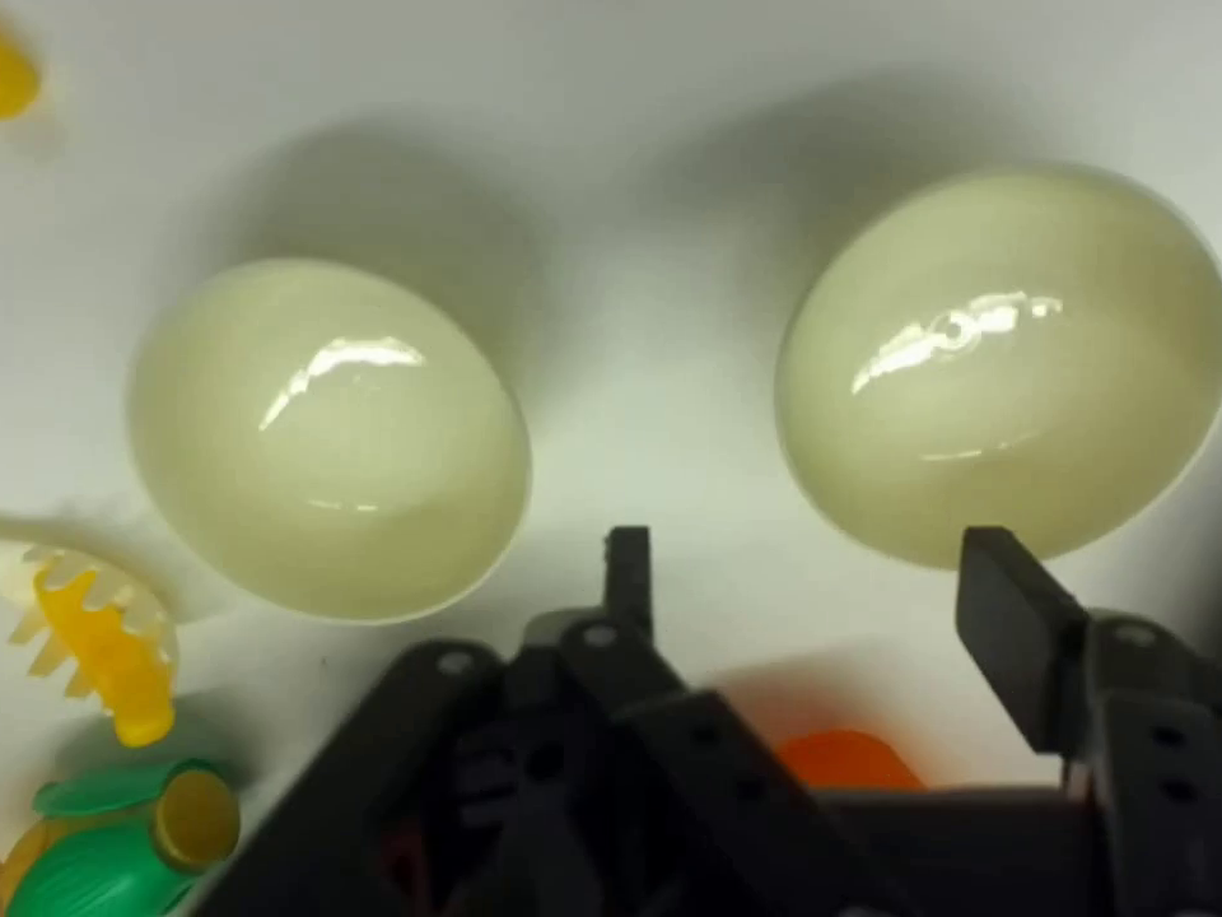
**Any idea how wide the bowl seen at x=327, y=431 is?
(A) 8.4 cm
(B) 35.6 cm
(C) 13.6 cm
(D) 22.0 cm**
(A)

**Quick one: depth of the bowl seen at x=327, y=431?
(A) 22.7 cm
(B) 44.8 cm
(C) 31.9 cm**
(A)

